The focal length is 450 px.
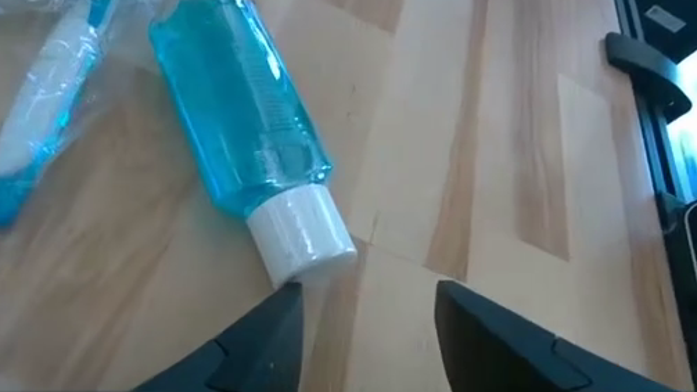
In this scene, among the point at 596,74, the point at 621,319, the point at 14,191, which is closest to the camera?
the point at 14,191

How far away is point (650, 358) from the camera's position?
0.161m

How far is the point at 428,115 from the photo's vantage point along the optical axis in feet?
0.582

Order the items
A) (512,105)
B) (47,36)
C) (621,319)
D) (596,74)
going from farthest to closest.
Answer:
(596,74)
(512,105)
(621,319)
(47,36)

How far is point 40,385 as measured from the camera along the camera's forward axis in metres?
0.088

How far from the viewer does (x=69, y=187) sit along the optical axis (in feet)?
0.361

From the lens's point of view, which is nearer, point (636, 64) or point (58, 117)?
point (58, 117)

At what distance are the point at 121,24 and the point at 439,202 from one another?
0.119m

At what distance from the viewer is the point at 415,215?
150mm

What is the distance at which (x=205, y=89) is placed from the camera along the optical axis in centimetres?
12.0

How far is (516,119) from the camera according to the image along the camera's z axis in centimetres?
19.9

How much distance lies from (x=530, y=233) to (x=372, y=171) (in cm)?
6.5

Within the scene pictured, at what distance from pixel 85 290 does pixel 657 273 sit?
0.679 ft

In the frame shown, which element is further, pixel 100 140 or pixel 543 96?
pixel 543 96

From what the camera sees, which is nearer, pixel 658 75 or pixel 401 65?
pixel 401 65

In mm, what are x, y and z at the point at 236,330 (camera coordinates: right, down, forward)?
(-20, 23, 76)

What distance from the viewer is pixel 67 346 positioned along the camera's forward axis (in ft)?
0.305

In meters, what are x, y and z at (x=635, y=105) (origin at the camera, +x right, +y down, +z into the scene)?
(0.157, -0.049, 0.252)

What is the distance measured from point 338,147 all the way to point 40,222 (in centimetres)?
8.8

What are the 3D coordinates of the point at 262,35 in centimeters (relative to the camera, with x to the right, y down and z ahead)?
(-2.5, -4.7, 13.3)

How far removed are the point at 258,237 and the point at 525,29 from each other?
0.655ft

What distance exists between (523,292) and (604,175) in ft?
0.290

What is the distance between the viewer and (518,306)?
14.8 centimetres
